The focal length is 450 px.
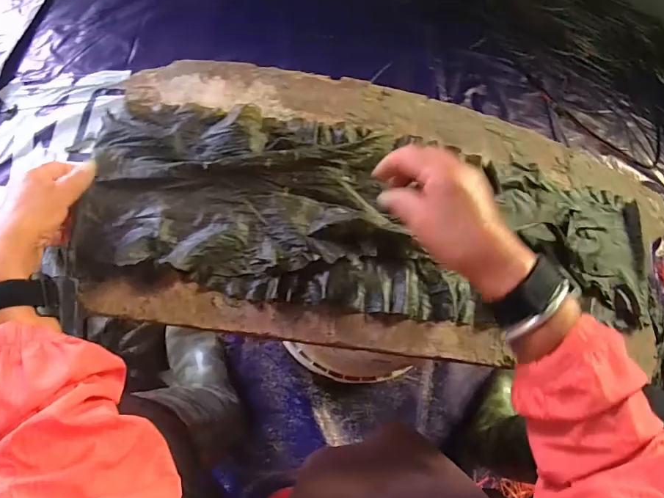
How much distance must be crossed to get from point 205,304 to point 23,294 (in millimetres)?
157

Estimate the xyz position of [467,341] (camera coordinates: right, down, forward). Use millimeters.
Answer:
(138, 86, 429)

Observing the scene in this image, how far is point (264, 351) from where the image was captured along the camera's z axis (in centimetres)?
76.8

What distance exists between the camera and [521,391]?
1.054 ft

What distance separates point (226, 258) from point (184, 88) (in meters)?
0.205

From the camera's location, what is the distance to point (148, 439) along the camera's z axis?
268 mm

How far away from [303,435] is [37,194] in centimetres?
57.1

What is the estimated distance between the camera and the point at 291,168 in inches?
17.10

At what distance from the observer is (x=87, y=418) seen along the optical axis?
0.226m

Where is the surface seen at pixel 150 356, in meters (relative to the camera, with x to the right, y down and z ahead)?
(-0.304, 0.179, 0.698)

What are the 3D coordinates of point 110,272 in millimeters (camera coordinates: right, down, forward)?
(-196, 18, 368)

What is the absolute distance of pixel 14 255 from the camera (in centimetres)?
26.6

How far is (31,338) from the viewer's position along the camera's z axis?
241 millimetres

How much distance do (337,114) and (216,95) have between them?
130mm

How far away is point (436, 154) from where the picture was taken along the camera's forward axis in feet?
1.171

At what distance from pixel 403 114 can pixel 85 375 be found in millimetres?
415

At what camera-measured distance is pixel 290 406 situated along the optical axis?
2.393ft
